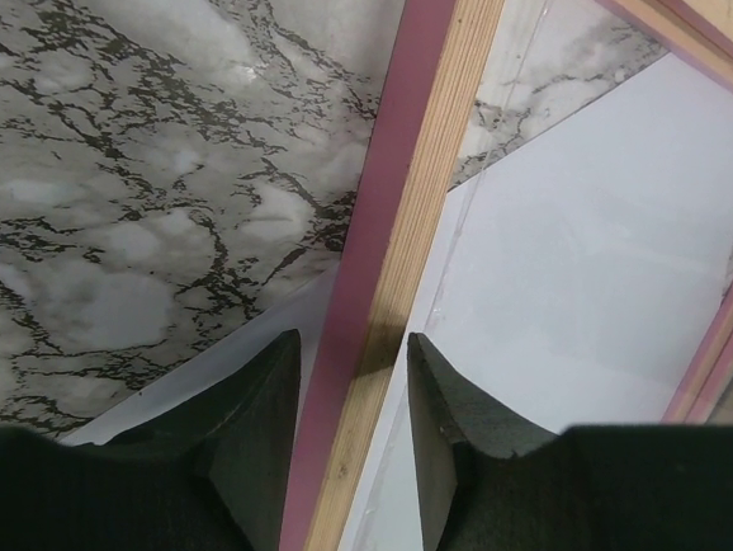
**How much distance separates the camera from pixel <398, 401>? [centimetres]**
19.1

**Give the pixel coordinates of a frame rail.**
<410, 160>

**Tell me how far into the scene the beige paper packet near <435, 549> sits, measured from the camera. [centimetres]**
Not in view

